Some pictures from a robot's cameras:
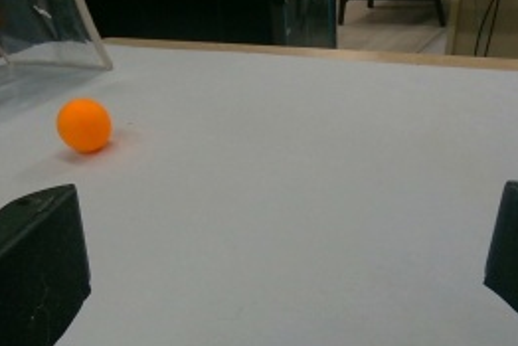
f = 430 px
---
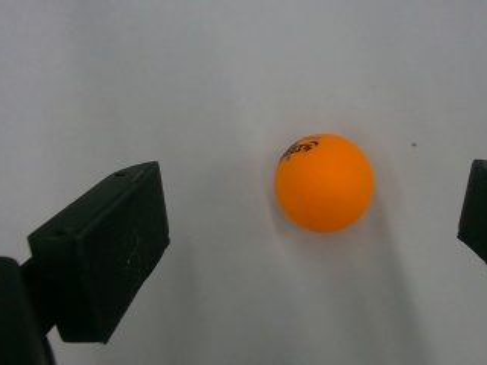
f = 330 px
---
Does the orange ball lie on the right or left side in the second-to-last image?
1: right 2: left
2
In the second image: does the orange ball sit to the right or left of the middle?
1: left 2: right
2
